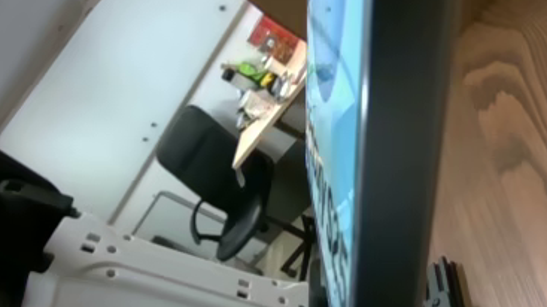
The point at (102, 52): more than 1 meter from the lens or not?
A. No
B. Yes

B. Yes

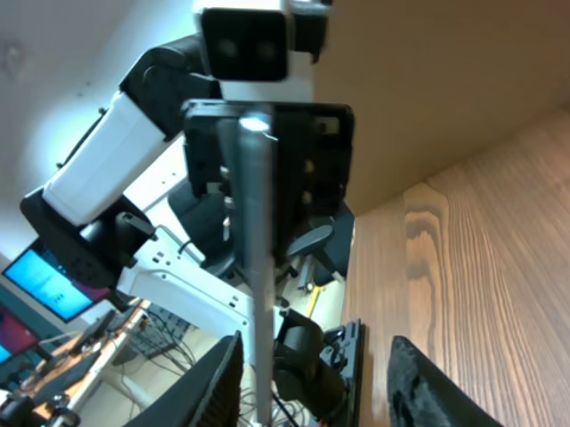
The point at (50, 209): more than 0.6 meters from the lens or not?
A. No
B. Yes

A. No

